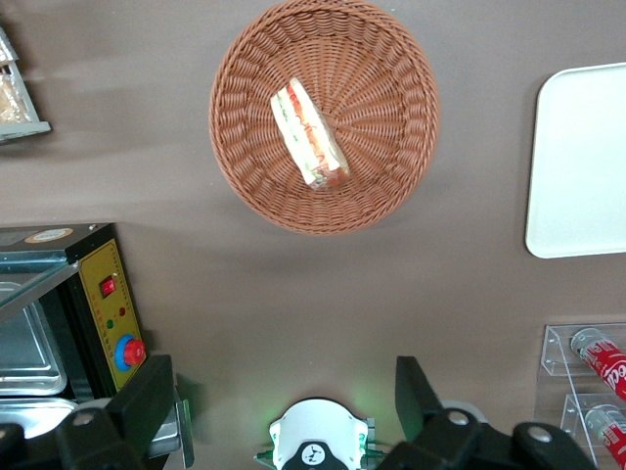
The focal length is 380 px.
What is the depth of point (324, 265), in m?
0.612
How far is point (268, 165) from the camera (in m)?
0.546
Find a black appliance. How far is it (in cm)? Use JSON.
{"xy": [93, 313], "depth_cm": 54.0}
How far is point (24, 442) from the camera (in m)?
0.102
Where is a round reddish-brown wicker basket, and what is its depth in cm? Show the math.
Location: (245, 176)
Opposite edges: (209, 117), (438, 117)
Size in pixels = 438 − 209 = 229 px
True size ≈ 28.9 cm
Distance from the camera = focal length × true size ÷ size in pixels = 380 × 28.9 ÷ 229 = 48.0 cm
